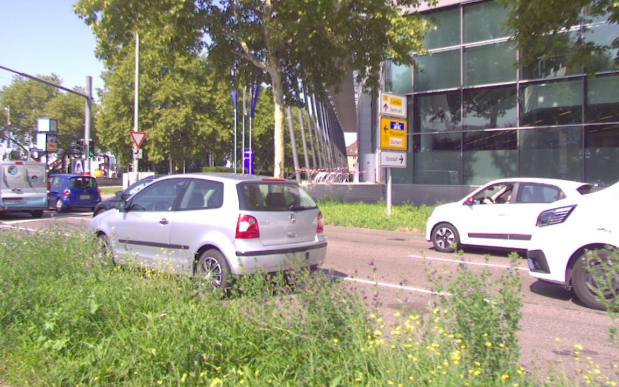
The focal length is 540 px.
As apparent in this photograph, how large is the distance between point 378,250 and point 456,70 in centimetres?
2119

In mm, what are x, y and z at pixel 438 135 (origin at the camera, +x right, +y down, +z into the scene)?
(6186, -2706, 25527)

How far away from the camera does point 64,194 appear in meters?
21.5

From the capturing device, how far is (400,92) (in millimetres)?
16608

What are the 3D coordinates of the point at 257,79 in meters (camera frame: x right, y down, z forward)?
(-2.22, -4.79, 22.97)

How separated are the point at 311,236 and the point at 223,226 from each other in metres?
1.12

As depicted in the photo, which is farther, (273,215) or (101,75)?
(101,75)

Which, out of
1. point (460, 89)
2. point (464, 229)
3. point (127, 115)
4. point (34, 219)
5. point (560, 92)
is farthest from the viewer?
point (127, 115)

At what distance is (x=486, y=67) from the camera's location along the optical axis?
29.1 metres

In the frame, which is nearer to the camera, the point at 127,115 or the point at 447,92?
the point at 447,92

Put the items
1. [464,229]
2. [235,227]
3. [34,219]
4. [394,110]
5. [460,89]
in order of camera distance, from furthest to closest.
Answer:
1. [460,89]
2. [34,219]
3. [394,110]
4. [464,229]
5. [235,227]

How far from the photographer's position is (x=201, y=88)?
51.5m

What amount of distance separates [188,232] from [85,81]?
23.4 m

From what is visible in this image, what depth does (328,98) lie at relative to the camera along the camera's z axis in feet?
75.9

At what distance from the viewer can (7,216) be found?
18.1m

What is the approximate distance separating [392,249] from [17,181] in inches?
502

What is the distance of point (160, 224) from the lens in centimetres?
678

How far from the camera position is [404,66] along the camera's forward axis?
58.9 feet

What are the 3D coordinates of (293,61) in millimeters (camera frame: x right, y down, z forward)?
(-677, -5650, 23382)

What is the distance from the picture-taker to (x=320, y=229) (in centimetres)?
677

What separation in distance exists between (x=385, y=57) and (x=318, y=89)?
382cm

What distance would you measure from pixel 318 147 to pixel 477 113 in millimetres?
28054
